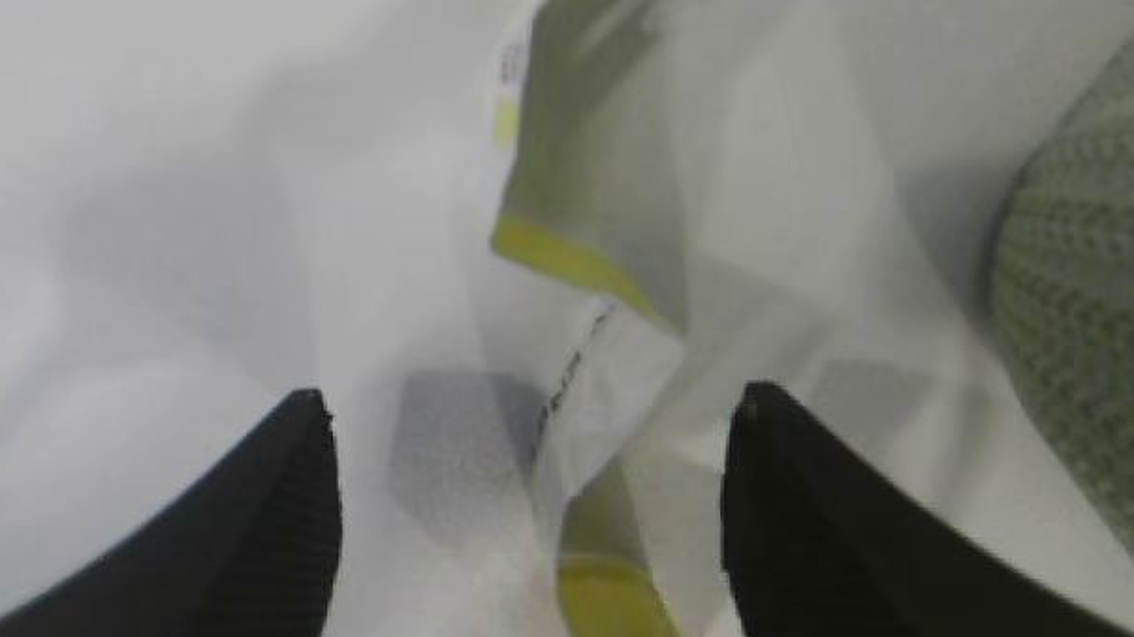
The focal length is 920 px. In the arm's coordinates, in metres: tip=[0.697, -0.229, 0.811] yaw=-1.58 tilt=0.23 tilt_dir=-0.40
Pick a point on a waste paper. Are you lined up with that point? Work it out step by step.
Waste paper: pixel (591, 371)
Spot straight below the gripper: (515, 370)
Offset right in the image ≈ 0.011 m
Offset up in the image ≈ 0.000 m
Image right, in the arm's axes = (cos(yaw), sin(yaw)) = (cos(-1.58), sin(-1.58)) = (-0.009, -1.000)
Image up, in the arm's axes = (-sin(yaw), cos(yaw)) = (1.000, -0.009)
Move = offset right · image right + offset up · image up = 0.011 · (-0.009, -1.000) + 0.000 · (1.000, -0.009) = (0.000, -0.011) m
Goal = tip + move = (0.697, -0.229) + (0.000, -0.011) = (0.697, -0.240) m
Distance to move = √(0.000² + (-0.011)²) = 0.011 m
Lined up (within 0.02 m)? 0.011 < 0.02, so yes
